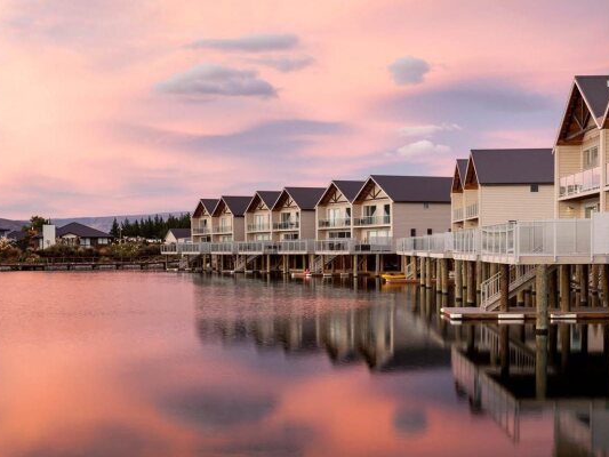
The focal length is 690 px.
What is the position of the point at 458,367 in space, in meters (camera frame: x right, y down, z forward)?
(4.35, 3.91, 19.28)

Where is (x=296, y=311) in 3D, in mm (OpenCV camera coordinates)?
(-390, 4056, 33601)

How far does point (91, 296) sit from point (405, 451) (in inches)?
1423

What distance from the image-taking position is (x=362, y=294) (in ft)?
140

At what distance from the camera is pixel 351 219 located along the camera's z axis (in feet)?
218

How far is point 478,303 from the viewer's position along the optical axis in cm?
3405

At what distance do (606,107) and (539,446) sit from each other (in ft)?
63.1

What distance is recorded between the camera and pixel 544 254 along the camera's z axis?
73.8ft

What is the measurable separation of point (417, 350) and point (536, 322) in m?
5.22

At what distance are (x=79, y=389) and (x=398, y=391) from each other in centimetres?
800

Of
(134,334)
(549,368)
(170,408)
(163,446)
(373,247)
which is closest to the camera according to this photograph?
(163,446)

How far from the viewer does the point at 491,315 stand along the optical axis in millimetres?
26598

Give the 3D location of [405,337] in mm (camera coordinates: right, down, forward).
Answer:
(3628, 3936, 24706)

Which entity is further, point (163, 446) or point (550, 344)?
point (550, 344)

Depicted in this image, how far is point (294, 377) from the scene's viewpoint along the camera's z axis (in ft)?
60.2

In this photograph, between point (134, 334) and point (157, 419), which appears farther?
point (134, 334)

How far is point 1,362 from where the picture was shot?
69.0 ft

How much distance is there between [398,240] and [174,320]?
2884cm

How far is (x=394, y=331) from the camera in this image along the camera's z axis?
2621cm

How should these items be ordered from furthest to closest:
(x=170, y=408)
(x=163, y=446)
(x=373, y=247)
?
(x=373, y=247) > (x=170, y=408) > (x=163, y=446)

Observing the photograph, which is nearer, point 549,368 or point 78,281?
point 549,368

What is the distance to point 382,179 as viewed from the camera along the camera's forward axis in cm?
6354

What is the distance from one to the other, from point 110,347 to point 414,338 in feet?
34.7
